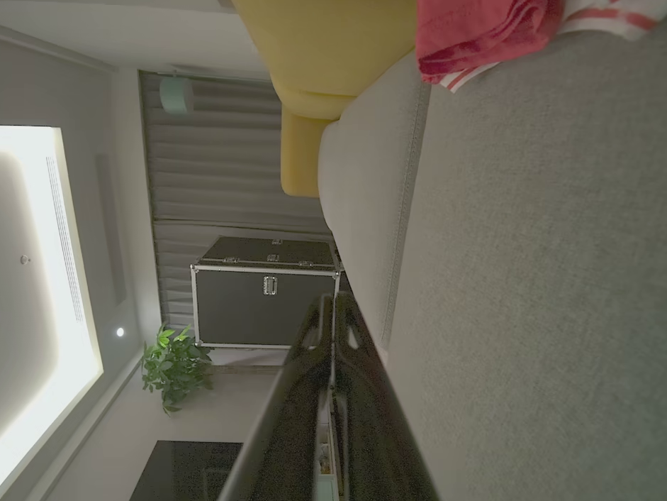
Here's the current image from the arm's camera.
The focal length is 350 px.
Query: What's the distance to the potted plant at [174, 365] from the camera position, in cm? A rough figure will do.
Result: It's roughly 313 cm from the lens.
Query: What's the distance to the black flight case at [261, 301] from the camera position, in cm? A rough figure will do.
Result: It's roughly 276 cm from the lens.
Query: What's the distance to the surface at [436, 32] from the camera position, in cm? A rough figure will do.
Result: It's roughly 19 cm from the lens.
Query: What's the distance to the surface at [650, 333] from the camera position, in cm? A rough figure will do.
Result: It's roughly 12 cm from the lens.
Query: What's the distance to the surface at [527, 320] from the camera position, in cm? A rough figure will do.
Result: It's roughly 17 cm from the lens.
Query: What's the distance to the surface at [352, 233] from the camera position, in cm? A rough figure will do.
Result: It's roughly 82 cm from the lens.
